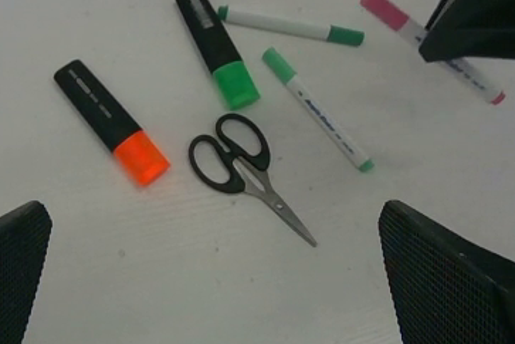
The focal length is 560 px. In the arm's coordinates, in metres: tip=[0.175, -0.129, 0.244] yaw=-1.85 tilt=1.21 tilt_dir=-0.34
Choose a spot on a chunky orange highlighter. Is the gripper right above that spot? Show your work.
Chunky orange highlighter: pixel (112, 124)
Spot straight below the gripper: (162, 313)
Offset right in the image: about -0.041 m
Offset up in the image: about 0.125 m
Image right, in the arm's axes = (cos(yaw), sin(yaw)) = (cos(-1.85), sin(-1.85)) = (-0.276, -0.961)
Image up, in the arm's axes = (-sin(yaw), cos(yaw)) = (0.961, -0.276)
Move = offset right * image right + offset up * image up = -0.041 * (-0.276, -0.961) + 0.125 * (0.961, -0.276) = (0.131, 0.005) m
Target = tip + move = (0.175, -0.129) + (0.131, 0.005) = (0.306, -0.124) m
Distance to move = sqrt(0.131^2 + 0.005^2) = 0.131 m
Lined up (within 0.02 m)? 0.131 >= 0.02, so no
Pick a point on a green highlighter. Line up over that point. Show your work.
Green highlighter: pixel (217, 66)
Spot straight below the gripper: (162, 313)
Offset right in the image: about 0.032 m
Offset up in the image: about 0.178 m
Image right, in the arm's axes = (cos(yaw), sin(yaw)) = (cos(-1.85), sin(-1.85)) = (-0.276, -0.961)
Image up, in the arm's axes = (-sin(yaw), cos(yaw)) = (0.961, -0.276)
Move = offset right * image right + offset up * image up = 0.032 * (-0.276, -0.961) + 0.178 * (0.961, -0.276) = (0.162, -0.080) m
Target = tip + move = (0.175, -0.129) + (0.162, -0.080) = (0.337, -0.209) m
Distance to move = sqrt(0.162^2 + (-0.080)^2) = 0.181 m
Lined up already (within 0.02 m)? 0.181 >= 0.02, so no
